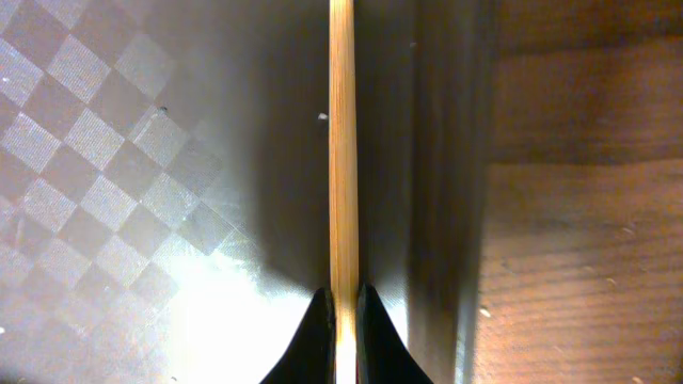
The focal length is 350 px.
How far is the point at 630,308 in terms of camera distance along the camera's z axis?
0.103 meters

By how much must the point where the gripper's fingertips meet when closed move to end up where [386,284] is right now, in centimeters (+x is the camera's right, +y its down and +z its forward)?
(1.5, -0.7, 0.8)

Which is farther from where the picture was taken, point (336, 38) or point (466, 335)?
point (466, 335)

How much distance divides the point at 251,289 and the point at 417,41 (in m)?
0.083

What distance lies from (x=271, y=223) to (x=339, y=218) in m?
0.020

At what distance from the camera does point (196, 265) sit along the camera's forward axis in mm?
102

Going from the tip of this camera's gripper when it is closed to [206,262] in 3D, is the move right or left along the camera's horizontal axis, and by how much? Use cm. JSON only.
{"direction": "left", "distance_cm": 3.9}

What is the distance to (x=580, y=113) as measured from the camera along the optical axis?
0.294 ft

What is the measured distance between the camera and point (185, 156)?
0.094 m

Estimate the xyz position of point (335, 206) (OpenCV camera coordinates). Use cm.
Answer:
(-0.1, 0.4, 9.5)

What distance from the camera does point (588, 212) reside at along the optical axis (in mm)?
96

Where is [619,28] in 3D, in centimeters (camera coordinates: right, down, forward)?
(6.9, -4.0, 8.4)

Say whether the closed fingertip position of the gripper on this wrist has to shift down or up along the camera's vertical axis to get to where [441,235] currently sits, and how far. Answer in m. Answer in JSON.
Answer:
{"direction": "up", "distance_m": 0.022}

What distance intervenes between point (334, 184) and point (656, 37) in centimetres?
8.8

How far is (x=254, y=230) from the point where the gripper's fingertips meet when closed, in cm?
3.4

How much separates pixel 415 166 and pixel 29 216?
0.368 feet

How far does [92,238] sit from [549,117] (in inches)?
5.22

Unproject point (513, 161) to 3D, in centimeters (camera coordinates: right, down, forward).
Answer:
(4.7, -0.8, 9.3)

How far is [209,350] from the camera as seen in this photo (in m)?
0.109

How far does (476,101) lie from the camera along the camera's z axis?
90 mm

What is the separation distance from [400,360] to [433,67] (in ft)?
0.224

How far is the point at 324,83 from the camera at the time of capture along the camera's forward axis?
89mm

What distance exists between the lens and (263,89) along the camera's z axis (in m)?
0.089
